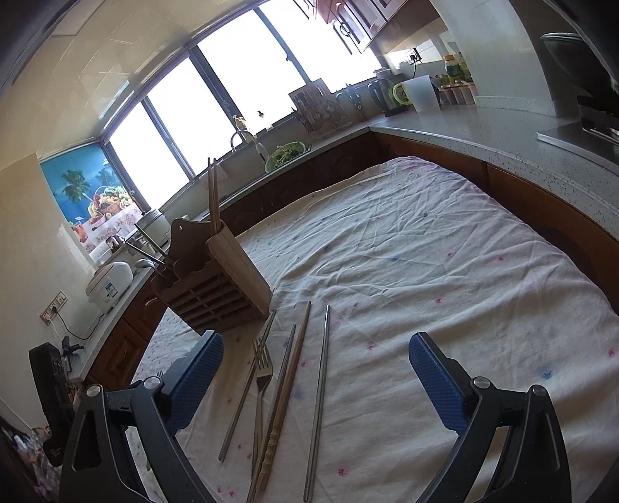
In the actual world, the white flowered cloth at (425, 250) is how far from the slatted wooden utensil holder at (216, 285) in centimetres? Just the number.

27.3

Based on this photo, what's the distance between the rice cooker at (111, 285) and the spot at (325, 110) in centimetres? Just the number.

171.6

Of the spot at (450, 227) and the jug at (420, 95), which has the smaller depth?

spot at (450, 227)

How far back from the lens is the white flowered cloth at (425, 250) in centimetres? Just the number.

27.2

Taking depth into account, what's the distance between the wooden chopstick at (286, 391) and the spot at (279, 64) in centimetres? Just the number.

211.5

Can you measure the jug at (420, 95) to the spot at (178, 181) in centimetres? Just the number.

211.0

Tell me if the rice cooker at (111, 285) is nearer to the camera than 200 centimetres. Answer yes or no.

yes

